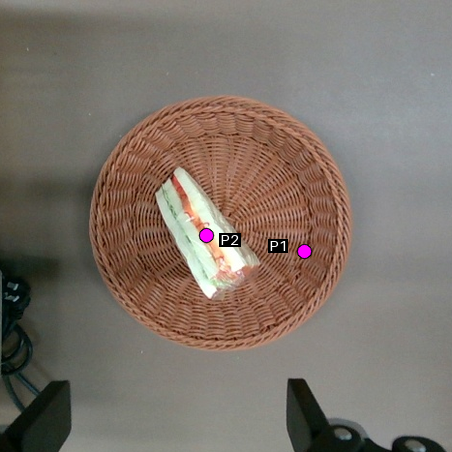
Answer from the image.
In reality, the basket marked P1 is 291 mm wide.
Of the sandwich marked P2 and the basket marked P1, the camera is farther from the basket.
